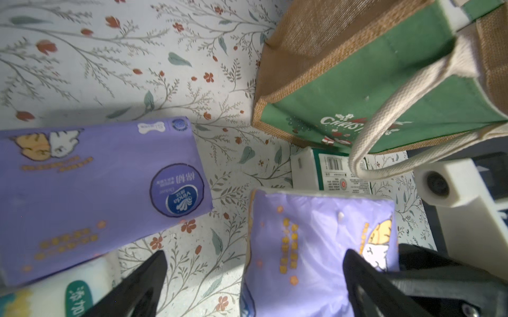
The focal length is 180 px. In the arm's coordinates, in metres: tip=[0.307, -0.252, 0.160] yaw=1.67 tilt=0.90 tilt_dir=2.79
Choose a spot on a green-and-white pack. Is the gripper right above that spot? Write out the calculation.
Green-and-white pack: at (324, 170)
Where the gripper would land: (196, 237)
Error right in the image ~ 0.164 m
Error up in the image ~ 0.085 m
Image right, in the arm's axes = (cos(yaw), sin(yaw)) = (cos(1.67), sin(1.67)) = (-0.099, 0.995)
Image up, in the arm's axes = (-sin(yaw), cos(yaw)) = (-0.995, -0.099)
Move = error right * image right + error up * image up = 0.164 * (-0.099, 0.995) + 0.085 * (-0.995, -0.099) = (-0.101, 0.155) m
New position = tip + move = (0.307, -0.252) + (-0.101, 0.155) = (0.206, -0.097) m
Length of the move = sqrt((-0.101)**2 + 0.155**2) = 0.185 m
Lined up (within 0.02 m)? 0.185 >= 0.02, so no
